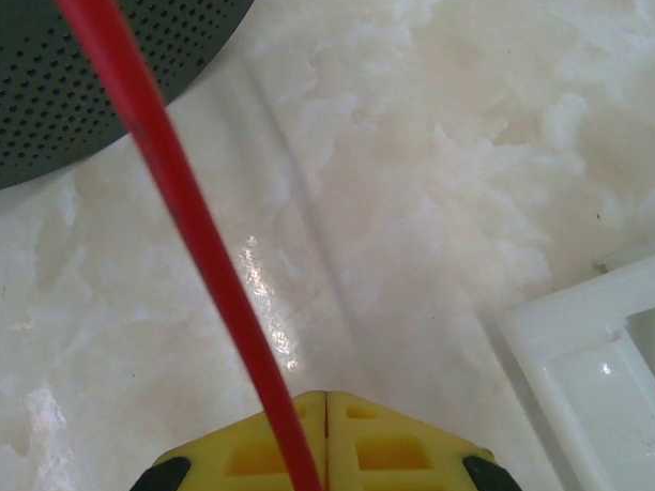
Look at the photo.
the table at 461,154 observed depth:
16 cm
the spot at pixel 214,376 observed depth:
14 cm
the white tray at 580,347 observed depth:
11 cm
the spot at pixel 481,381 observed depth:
14 cm
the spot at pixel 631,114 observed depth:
17 cm
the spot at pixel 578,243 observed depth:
15 cm
